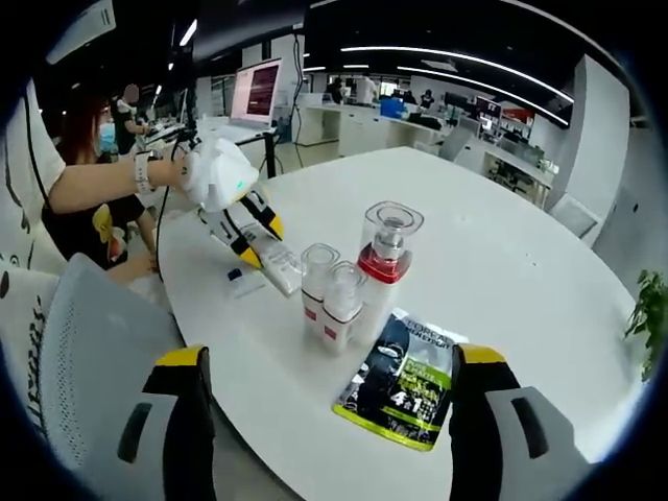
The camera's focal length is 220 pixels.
(1) The black-green sachet near (407, 391) is how far from the camera? Use a full sentence.
Solution: The z-distance from the camera to the black-green sachet near (407, 391) is 19.3 cm.
(2) Camera distance of the tall bottle near (384, 261)? Use a full sentence.
Solution: Looking through the camera, the tall bottle near (384, 261) is about 16.4 cm away.
(3) Distance of the tube near (276, 263) from the lens? Use a full sentence.
Solution: Along the camera's viewing axis, the tube near (276, 263) is 31.9 cm out.
(4) Which sits in front relative to the camera, the spot at (316, 348) or the spot at (387, 401)? Use a full sentence.
Solution: Checking the spot at (316, 348) against the spot at (387, 401), the one with less depth is the spot at (387, 401).
(5) Guess how far the spot at (341, 257) is from the lens. Use a full sentence.
Solution: The distance between the lens and the spot at (341, 257) is 36.3 cm.
(6) Is the spot at (317, 76) set back farther from the camera than the spot at (229, 137)? (Y/N)
Solution: Y
(7) Is the spot at (413, 404) less than 8 cm away from where the picture was taken? (Y/N)
Solution: N
(8) 58 cm — is the spot at (276, 233) closer than that to the camera? (Y/N)
Solution: Y
